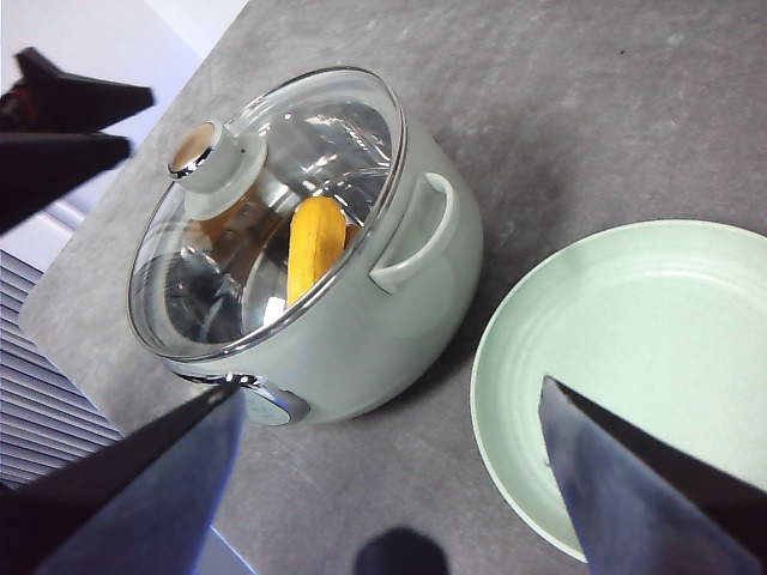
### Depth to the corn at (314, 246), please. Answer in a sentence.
Looking through the camera, the corn at (314, 246) is about 39.9 centimeters away.

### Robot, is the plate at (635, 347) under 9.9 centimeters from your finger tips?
No

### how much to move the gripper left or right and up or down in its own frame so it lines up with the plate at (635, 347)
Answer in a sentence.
The alignment correction needed for the plate at (635, 347) in the gripper frame is 14.4 centimeters to the right and 7.8 centimeters down.

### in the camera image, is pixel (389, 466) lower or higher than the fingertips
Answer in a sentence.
Pixel (389, 466) is lower in the camera image.

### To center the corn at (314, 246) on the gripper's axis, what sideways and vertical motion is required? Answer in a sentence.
To center the corn at (314, 246) on the tool axis, the gripper moves 5.7 centimeters to the left and 4.5 centimeters down.

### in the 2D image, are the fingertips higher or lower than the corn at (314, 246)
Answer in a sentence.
In the 2D image, the fingertips appear lower than the corn at (314, 246).

